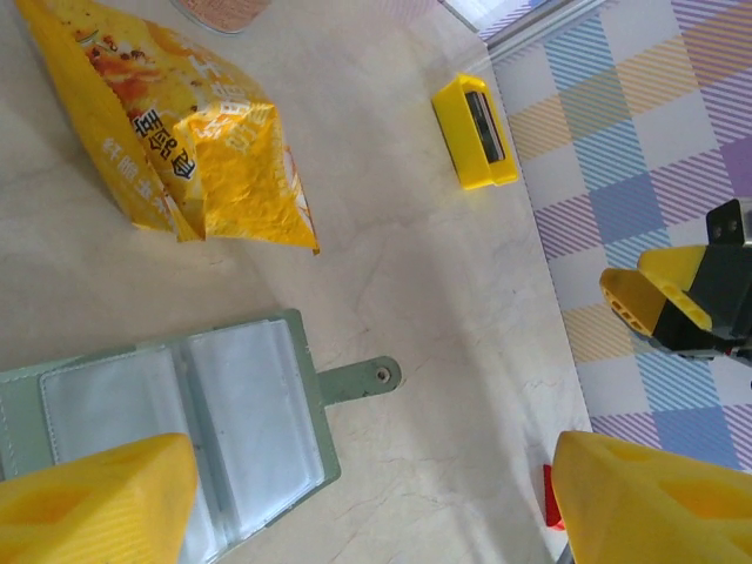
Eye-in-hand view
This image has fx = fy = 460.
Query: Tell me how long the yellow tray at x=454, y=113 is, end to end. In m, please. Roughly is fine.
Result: ~0.12 meters
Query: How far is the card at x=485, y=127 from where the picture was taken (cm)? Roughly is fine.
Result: ~54 centimeters
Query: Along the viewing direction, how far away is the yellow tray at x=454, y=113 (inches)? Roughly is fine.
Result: ~20 inches
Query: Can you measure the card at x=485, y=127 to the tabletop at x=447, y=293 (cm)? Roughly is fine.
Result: ~22 centimeters
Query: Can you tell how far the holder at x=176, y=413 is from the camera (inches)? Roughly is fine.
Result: ~8 inches
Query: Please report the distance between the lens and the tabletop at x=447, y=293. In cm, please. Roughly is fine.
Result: ~44 centimeters
